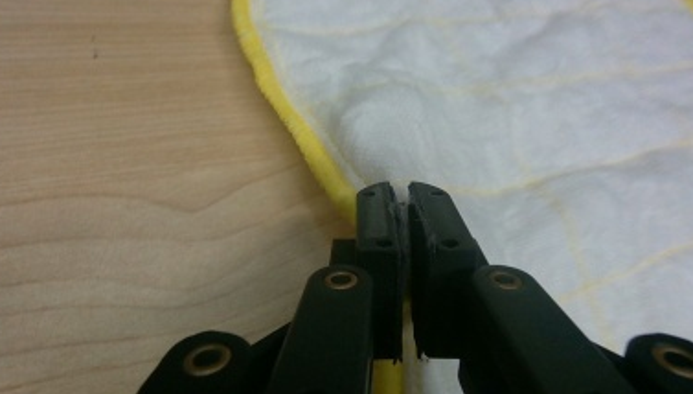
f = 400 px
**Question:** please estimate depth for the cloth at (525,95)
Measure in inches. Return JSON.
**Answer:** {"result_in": 6.9}

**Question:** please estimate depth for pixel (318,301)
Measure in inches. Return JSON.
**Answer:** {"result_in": 2.6}

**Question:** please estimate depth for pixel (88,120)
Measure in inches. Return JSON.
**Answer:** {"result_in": 5.3}

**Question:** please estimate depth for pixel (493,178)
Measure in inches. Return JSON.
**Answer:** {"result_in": 5.9}

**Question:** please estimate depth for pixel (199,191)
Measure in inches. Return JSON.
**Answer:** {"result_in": 5.1}

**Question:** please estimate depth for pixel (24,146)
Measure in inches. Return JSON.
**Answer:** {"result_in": 5.0}

